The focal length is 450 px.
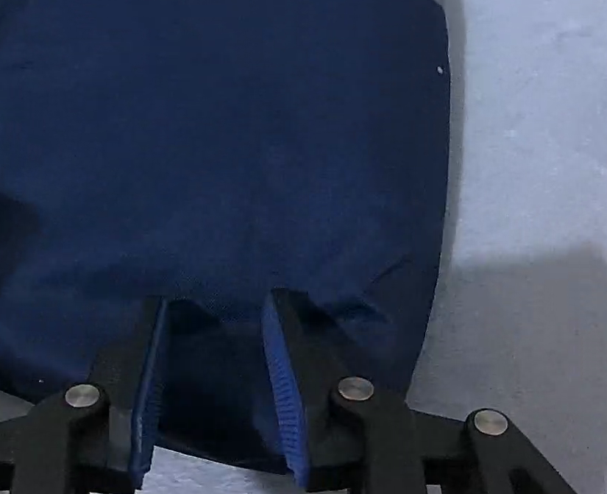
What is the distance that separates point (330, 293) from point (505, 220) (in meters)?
0.089

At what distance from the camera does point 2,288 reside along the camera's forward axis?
133 mm

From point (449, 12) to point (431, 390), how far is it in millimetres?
191

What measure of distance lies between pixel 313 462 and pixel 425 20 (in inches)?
6.21

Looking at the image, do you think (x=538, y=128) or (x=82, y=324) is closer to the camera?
(x=82, y=324)

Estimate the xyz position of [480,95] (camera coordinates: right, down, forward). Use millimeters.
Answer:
(87, -68, 195)

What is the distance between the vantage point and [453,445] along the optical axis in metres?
0.076

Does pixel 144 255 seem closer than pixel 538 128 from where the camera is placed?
Yes

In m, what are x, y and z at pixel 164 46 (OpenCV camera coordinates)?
(-0.052, -0.078, 0.158)

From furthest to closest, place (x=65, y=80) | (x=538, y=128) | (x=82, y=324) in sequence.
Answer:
(x=538, y=128) → (x=65, y=80) → (x=82, y=324)

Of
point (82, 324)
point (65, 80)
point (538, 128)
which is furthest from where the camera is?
point (538, 128)

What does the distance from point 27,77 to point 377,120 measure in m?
0.145

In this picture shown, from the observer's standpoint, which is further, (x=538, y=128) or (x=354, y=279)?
(x=538, y=128)

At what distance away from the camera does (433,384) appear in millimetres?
152

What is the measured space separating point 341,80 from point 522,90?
112 millimetres

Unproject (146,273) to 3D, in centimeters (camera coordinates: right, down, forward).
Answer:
(-4.8, 0.9, 13.4)

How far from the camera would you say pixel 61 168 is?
145mm

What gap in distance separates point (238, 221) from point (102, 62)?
0.090 meters

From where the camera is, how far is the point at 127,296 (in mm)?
132

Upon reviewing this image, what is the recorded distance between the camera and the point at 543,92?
7.71 inches

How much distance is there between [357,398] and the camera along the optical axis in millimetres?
80

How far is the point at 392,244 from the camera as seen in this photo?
0.134m

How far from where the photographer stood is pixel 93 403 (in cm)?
7.1
